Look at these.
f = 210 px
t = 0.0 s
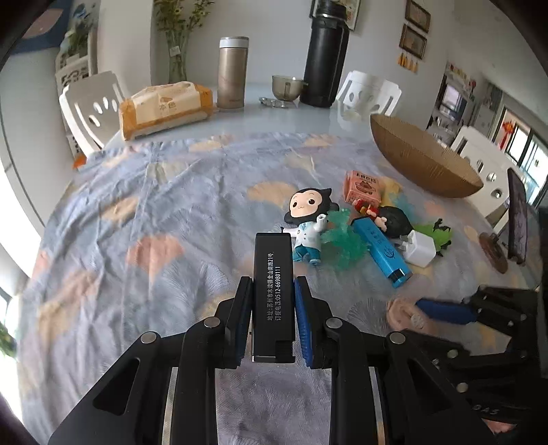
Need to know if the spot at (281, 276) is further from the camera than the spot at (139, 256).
No
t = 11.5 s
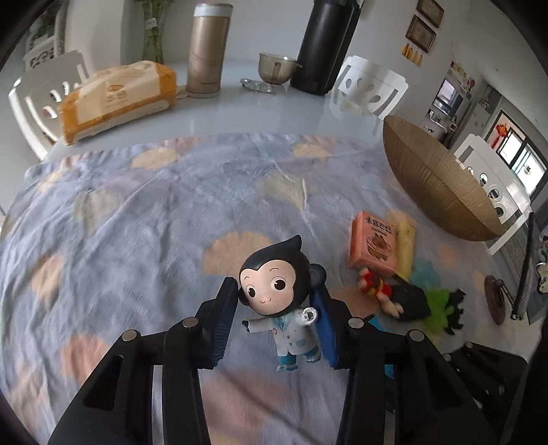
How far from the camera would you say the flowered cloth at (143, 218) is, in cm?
14.7 cm
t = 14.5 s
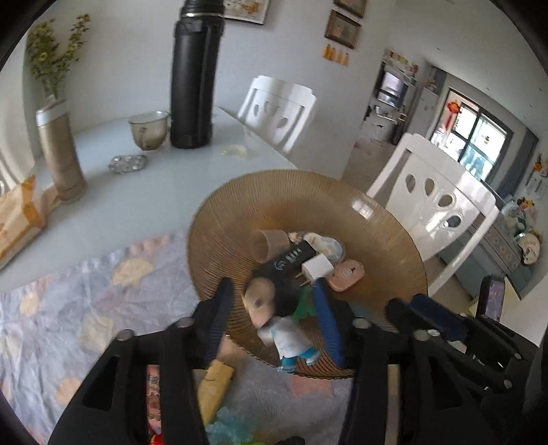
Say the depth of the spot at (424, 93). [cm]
295.8 cm
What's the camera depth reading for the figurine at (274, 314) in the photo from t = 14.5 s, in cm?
9.8 cm
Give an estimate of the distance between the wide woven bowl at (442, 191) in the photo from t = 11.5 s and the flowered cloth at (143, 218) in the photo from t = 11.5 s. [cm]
28.5 cm
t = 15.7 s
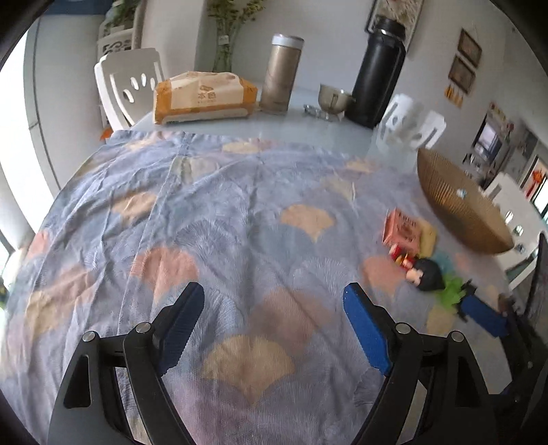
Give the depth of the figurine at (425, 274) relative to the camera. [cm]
15.5 cm
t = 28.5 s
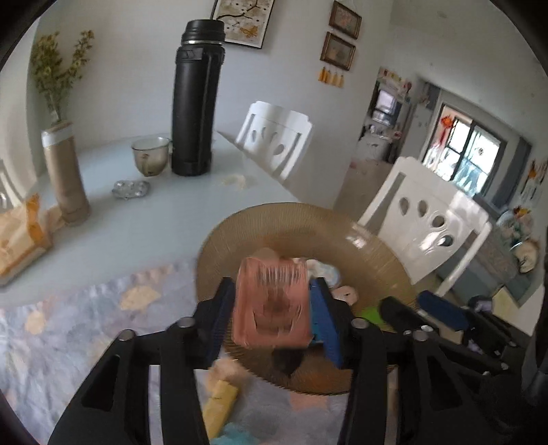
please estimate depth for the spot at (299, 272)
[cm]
12.3 cm
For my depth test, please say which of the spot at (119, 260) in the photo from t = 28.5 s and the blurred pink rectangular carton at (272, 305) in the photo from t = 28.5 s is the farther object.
The spot at (119, 260) in the photo from t = 28.5 s
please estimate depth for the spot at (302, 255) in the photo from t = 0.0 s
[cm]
16.7 cm
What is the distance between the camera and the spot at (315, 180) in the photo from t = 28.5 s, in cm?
147.9 cm
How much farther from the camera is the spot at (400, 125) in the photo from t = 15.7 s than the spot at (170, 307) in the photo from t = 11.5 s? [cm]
60.2 cm
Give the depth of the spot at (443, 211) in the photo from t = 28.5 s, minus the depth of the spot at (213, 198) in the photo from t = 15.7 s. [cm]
24.3 cm
